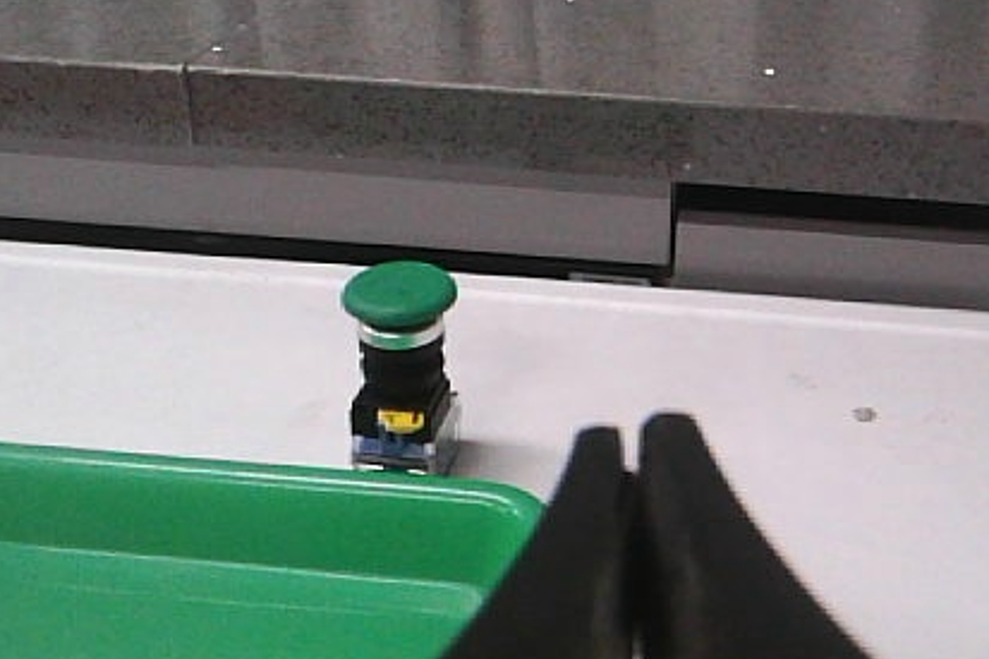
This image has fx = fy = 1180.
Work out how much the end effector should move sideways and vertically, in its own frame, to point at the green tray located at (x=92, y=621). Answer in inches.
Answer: The sideways and vertical offset from the gripper's axis to the green tray located at (x=92, y=621) is 6.5 inches to the left and 7.0 inches down.
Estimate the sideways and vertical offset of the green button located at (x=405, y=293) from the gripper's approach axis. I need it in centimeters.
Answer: It's 7.9 centimeters to the left and 10.2 centimeters down.
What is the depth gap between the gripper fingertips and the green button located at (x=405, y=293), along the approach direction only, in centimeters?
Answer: Approx. 26.1 centimeters.
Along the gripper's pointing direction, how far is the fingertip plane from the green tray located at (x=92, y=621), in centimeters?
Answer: Roughly 19.0 centimeters ahead of the tips.
